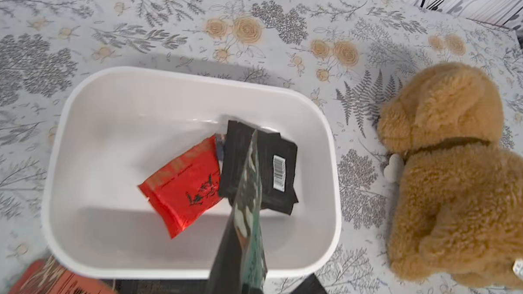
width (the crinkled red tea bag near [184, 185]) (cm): 7.1
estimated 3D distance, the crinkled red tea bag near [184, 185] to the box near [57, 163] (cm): 10.8
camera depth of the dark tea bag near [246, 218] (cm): 12.0
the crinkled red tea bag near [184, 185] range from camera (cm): 27.9
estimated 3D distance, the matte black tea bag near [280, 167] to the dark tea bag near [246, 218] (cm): 20.7
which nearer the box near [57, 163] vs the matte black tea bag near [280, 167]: box
